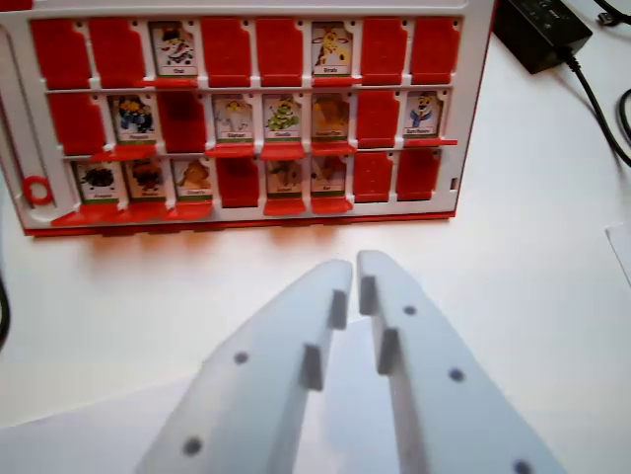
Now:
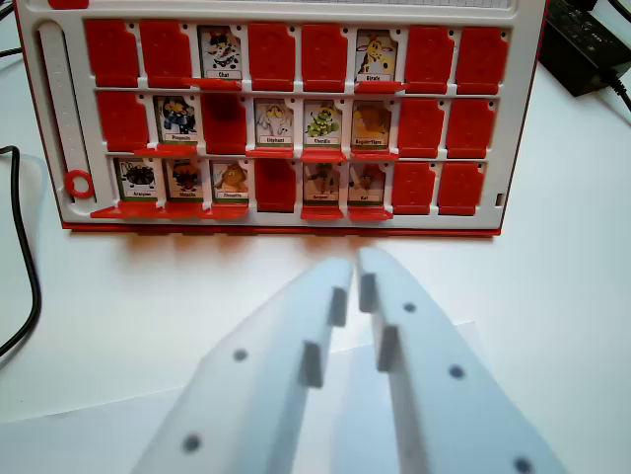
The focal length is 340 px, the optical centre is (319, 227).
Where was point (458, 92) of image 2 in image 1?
[413, 82]
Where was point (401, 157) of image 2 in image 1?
[360, 148]
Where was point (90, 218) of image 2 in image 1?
[51, 225]
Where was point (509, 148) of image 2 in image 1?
[463, 135]
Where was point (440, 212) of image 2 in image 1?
[398, 199]
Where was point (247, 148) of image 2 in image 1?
[207, 146]
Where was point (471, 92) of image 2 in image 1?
[425, 82]
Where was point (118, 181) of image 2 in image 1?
[77, 184]
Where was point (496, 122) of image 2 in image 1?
[450, 111]
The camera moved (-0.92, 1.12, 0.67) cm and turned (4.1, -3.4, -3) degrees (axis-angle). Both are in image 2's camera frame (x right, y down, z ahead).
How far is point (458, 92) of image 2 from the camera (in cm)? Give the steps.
Match in image 1: (413, 82)
Lens distortion: small
With the camera's turn undone = (413, 82) rotated by (-4.1, 3.4, 3) degrees = (439, 113)
Parallax in y = 113 − 92 = 21 px
Pixels from centre = 113 − 227 = -114 px
Depth = (focal length × move down − pixels from centre × move ahead) / parallax = (340 × 1.12 − (-114) × 0.67) / 21 = (380.8 − (-76.38)) / 21 = 457.18 / 21 = 21.8 cm
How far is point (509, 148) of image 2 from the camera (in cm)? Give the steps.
Match in image 1: (463, 135)
Lens distortion: small
With the camera's turn undone = (463, 135) rotated by (-4.1, 3.4, 3) degrees = (489, 167)
Parallax in x = 489 − 509 = -20 px
Pixels from centre = 489 − 319 = 170 px
Depth = (focal length × move right − pixels from centre × move ahead) / parallax = (340 × (-0.92) − 170 × 0.67) / (-20) = (-312.8 − 113.9) / (-20) = -426.7 / (-20) = 21.3 cm
